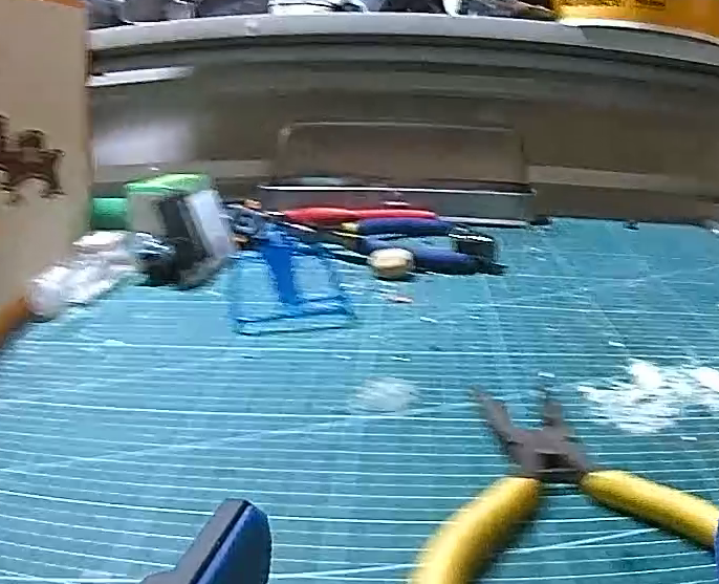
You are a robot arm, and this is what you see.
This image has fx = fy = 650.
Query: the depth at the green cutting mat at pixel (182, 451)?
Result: Maybe 7.1in.
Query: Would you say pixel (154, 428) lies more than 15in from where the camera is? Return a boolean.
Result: False
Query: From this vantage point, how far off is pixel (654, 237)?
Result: It's roughly 16.5in from the lens.
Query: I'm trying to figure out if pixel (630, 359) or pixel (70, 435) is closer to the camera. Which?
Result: Pixel (70, 435) is nearer the lens.
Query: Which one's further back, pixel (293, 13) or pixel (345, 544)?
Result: Pixel (293, 13).
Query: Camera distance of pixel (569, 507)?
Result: Somewhere near 5.9in.
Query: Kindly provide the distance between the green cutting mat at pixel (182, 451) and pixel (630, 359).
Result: I'd say 6.5in.
